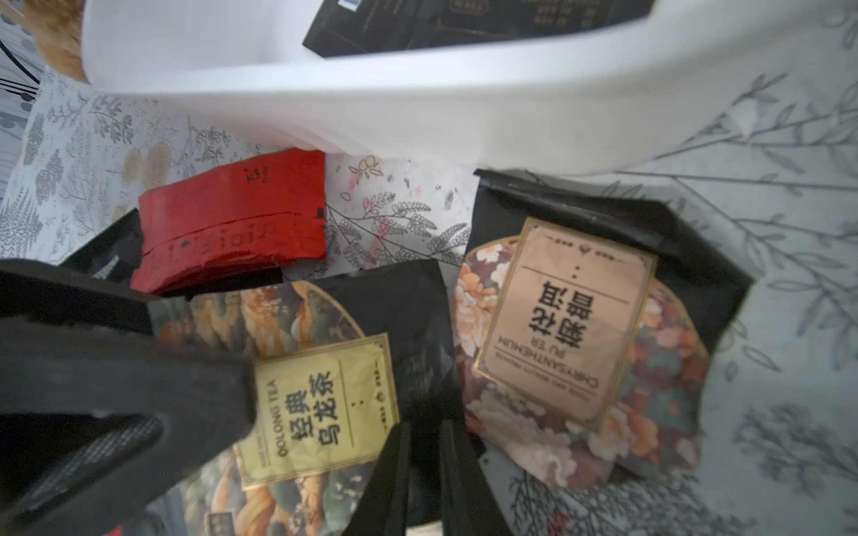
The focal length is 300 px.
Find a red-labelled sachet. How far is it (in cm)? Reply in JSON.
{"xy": [237, 220], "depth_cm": 13.3}
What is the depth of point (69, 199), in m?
0.284
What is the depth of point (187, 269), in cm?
13.3
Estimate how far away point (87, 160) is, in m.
0.277
